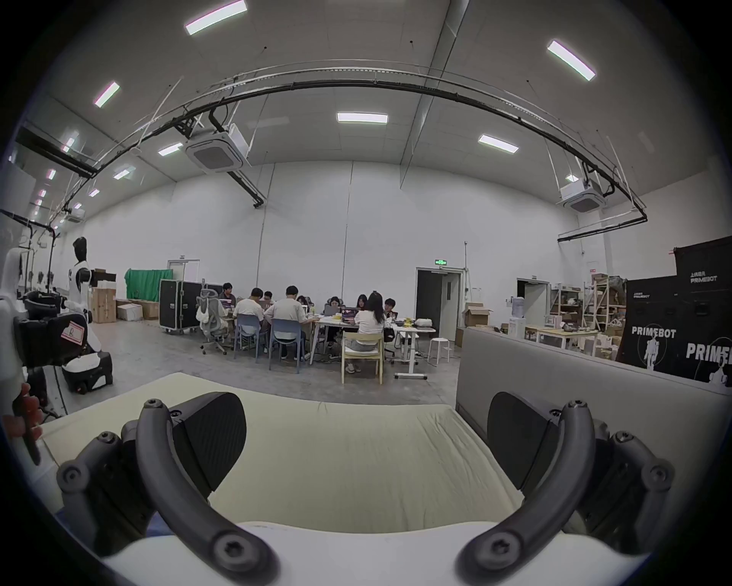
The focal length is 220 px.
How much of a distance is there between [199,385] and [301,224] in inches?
222.56

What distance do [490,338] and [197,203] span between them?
9003 mm

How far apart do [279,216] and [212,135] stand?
3910 mm

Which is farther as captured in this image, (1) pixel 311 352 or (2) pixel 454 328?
(2) pixel 454 328

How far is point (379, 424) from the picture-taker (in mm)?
1002

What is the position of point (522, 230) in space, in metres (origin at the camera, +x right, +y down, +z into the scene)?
(5.681, -2.282, 6.335)

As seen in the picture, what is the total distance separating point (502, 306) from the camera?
6232 mm

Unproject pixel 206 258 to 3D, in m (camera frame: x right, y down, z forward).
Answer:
(-5.231, -1.169, 5.860)

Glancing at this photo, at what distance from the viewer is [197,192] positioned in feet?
19.197

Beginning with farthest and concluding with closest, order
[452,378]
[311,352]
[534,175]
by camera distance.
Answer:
[534,175], [311,352], [452,378]

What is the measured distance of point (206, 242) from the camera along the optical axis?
5868 mm

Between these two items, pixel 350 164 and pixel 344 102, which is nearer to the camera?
pixel 344 102

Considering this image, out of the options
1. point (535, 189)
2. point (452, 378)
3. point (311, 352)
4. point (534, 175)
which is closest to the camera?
point (452, 378)

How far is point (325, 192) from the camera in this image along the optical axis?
19.978ft

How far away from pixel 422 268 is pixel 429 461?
5.812 meters

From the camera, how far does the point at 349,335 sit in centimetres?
278.0

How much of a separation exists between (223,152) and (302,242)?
143.47 inches

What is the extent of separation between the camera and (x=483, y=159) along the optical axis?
17.007 feet

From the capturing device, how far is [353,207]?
6.106 m

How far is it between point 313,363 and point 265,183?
587.0cm

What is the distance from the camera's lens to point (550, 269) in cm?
639.8

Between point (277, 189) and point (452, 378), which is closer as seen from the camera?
point (452, 378)

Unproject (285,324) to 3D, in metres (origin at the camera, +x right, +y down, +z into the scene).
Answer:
(-1.160, 0.453, 2.998)
